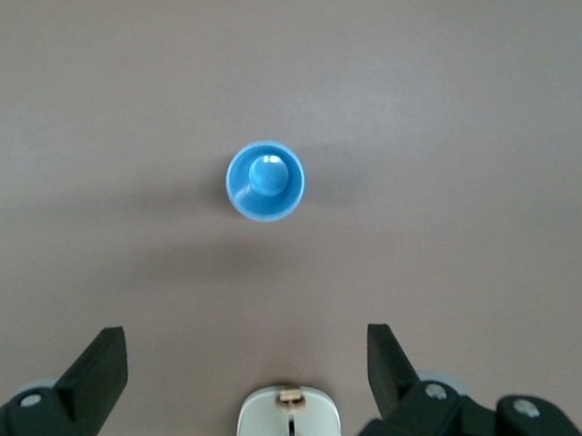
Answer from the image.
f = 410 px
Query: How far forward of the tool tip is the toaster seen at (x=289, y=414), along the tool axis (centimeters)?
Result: Around 30.4 cm to go.
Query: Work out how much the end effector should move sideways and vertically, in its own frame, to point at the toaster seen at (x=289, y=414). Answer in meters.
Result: Shift 0.033 m to the right and 0.258 m down.
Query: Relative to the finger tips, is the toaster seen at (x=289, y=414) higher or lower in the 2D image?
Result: The toaster seen at (x=289, y=414) is lower in the 2D image.
